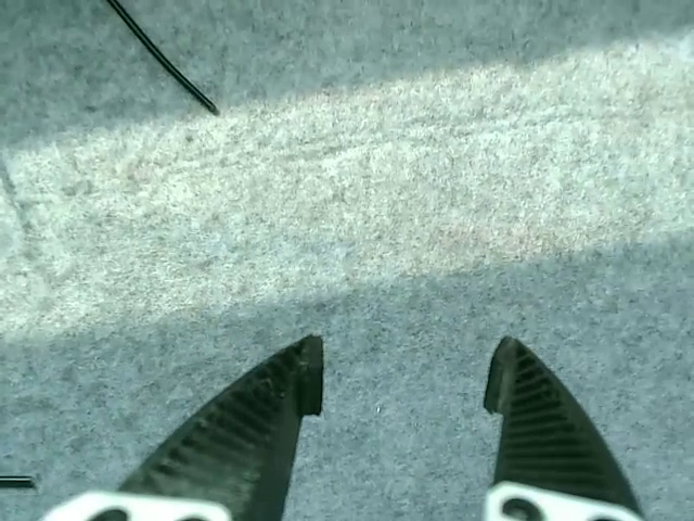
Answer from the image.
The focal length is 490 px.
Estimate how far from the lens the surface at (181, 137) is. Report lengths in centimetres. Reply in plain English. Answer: Relative to the camera, the surface at (181, 137) sits at a depth of 21 centimetres.
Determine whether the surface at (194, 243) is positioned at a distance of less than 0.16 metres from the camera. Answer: nope
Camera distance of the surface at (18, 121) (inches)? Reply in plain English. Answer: Looking through the camera, the surface at (18, 121) is about 8 inches away.
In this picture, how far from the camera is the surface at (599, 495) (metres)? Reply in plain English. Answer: The surface at (599, 495) is at a depth of 0.08 metres.
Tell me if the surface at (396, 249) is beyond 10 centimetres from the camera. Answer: yep
